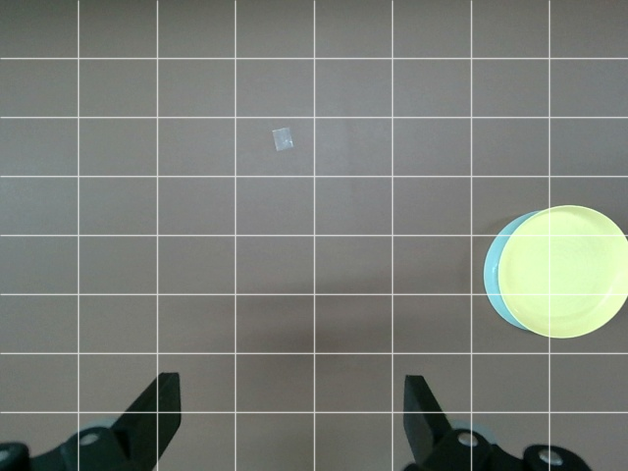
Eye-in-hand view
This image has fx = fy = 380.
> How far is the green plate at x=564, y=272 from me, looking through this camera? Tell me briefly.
20.9 inches or so.
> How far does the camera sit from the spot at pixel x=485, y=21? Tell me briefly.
Around 20.0 inches.
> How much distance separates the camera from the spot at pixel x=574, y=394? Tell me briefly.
Close to 22.2 inches.
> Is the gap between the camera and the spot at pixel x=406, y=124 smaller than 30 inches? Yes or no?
Yes.
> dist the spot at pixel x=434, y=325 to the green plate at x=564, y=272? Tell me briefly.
I'd say 7.7 inches.
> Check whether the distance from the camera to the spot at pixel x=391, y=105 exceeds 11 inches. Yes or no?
Yes.
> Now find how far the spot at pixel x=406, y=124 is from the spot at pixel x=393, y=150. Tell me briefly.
~1.6 inches
